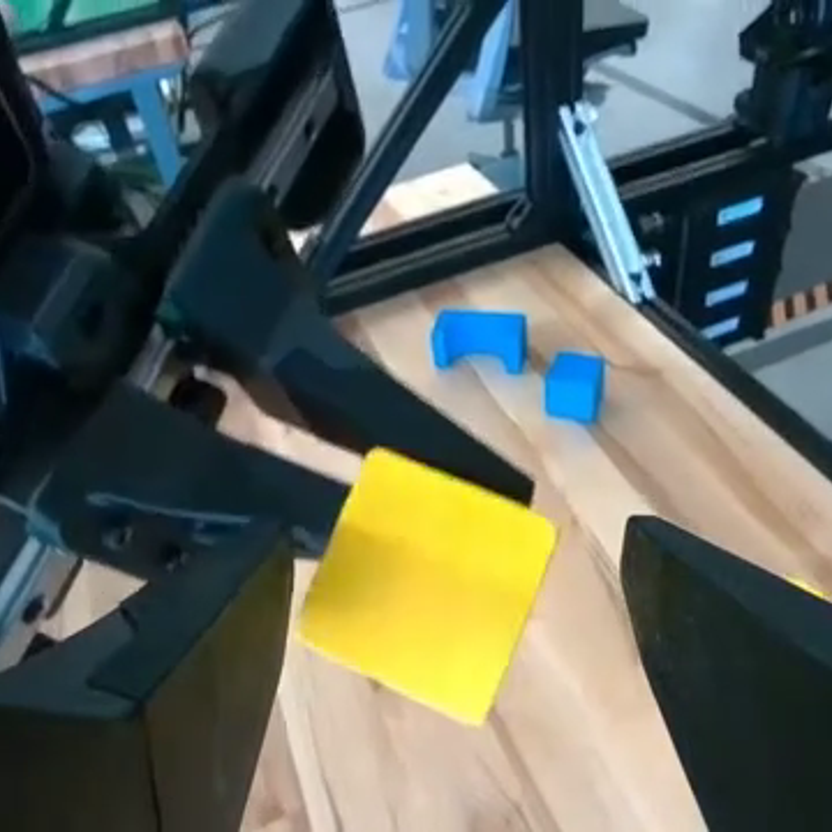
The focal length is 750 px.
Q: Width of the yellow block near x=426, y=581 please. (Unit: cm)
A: approximately 2.9 cm
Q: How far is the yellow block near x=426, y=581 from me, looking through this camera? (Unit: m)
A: approximately 0.103 m
